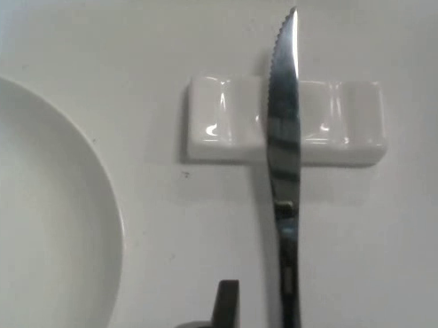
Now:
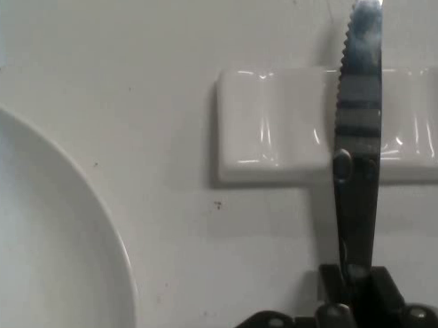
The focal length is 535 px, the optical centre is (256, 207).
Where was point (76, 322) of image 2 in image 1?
[74, 256]
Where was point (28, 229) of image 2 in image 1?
[40, 185]
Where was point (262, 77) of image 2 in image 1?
[222, 83]
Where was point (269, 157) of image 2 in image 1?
[225, 138]
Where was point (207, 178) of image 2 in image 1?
[179, 155]
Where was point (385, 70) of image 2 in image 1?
[311, 81]
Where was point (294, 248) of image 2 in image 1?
[242, 210]
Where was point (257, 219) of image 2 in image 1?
[215, 187]
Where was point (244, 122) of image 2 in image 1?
[207, 113]
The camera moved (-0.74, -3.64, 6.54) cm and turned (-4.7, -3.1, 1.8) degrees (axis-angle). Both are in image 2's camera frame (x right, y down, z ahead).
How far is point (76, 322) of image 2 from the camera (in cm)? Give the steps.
Match in image 1: (74, 256)
Lens distortion: small
Corrected for the turn = (74, 256) rotated by (4.7, 3.1, -1.8) degrees = (107, 217)
Shift in y = 217 - 322 = -105 px
Pixels from centre = 217 - 207 = 10 px
Depth = (focal length · move down - pixels from centre · move ahead) / shift = (535 · (-3.64) - 10 · 6.54) / (-105) = (-1947.4 - 65.4) / (-105) = -2012.8 / (-105) = 19.2 cm
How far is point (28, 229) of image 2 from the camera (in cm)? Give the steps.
Match in image 1: (40, 185)
Lens distortion: small
Corrected for the turn = (40, 185) rotated by (4.7, 3.1, -1.8) degrees = (71, 148)
Shift in y = 148 - 229 = -81 px
Pixels from centre = 148 - 207 = -59 px
Depth = (focal length · move down - pixels from centre · move ahead) / shift = (535 · (-3.64) - (-59) · 6.54) / (-81) = (-1947.4 - (-385.86)) / (-81) = -1561.54 / (-81) = 19.3 cm
